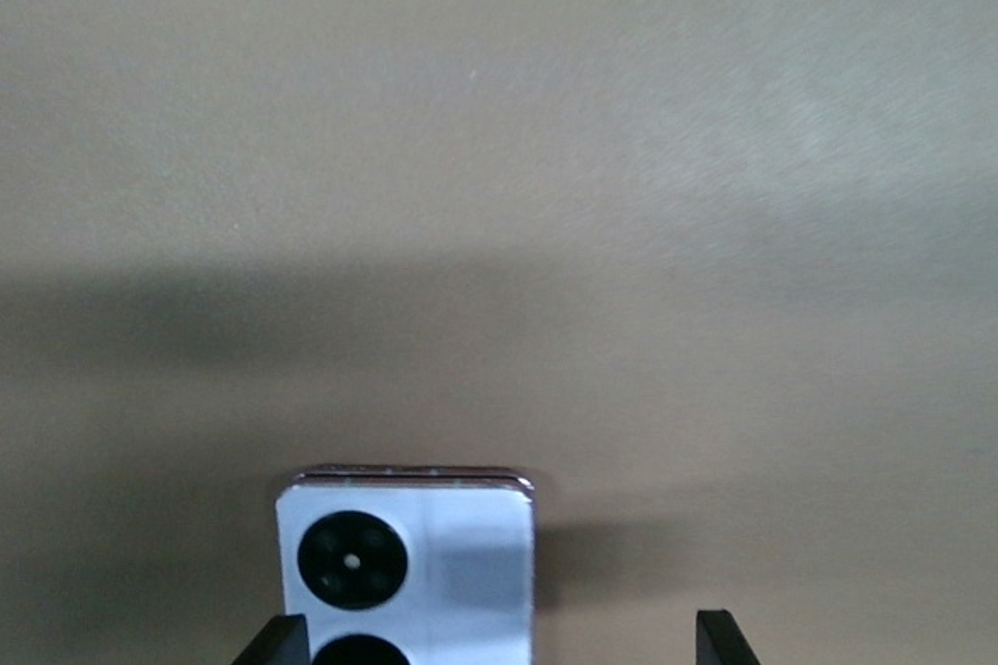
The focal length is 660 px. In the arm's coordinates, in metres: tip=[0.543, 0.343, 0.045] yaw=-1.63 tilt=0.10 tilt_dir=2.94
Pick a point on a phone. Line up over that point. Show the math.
Phone: at (426, 604)
Going straight down, the gripper lands at: (509, 579)
Offset right in the image ≈ -0.024 m
Offset up in the image ≈ -0.007 m
Image right, in the arm's axes = (cos(yaw), sin(yaw)) = (cos(-1.63), sin(-1.63)) = (-0.059, -0.998)
Image up, in the arm's axes = (-sin(yaw), cos(yaw)) = (0.998, -0.059)
Move = offset right × image right + offset up × image up = -0.024 × (-0.059, -0.998) + (-0.007) × (0.998, -0.059) = (-0.006, 0.024) m
New position = tip + move = (0.543, 0.343) + (-0.006, 0.024) = (0.537, 0.367) m
Length of the move = √((-0.006)² + 0.024²) = 0.025 m
Lined up before the move (within 0.02 m)? 0.025 ≥ 0.02, so no
